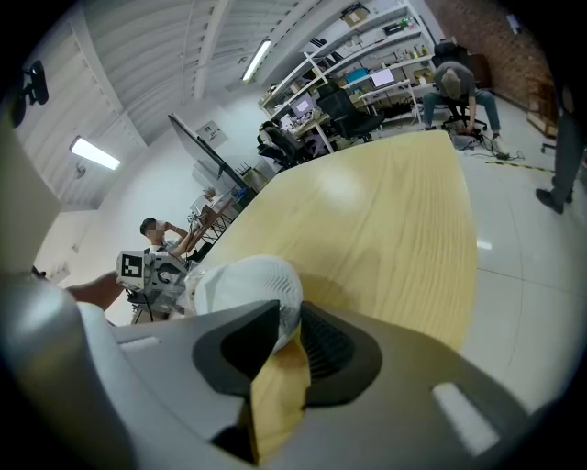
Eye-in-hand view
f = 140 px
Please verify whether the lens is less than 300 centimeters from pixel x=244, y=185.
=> Yes
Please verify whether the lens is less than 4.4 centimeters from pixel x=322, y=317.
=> No
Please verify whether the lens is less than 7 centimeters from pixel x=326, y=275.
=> No
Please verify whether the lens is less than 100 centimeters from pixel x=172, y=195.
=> No
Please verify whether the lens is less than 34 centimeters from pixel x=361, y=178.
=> Yes
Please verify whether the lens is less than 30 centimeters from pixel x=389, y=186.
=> Yes
